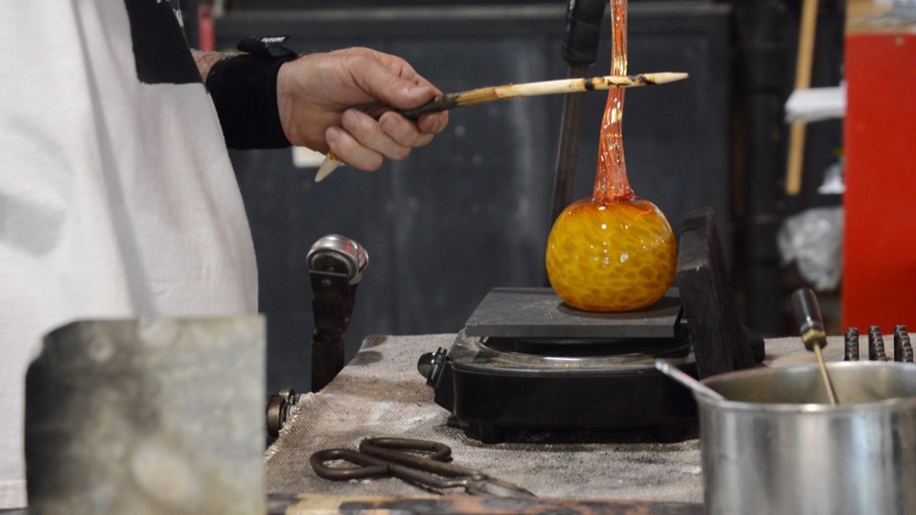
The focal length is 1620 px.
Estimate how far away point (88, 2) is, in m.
1.151
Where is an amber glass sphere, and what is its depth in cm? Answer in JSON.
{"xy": [611, 255], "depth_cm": 119.0}
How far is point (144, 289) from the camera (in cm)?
116.6
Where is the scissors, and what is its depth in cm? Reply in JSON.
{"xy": [409, 465], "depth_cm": 109.6}
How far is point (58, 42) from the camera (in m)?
1.128
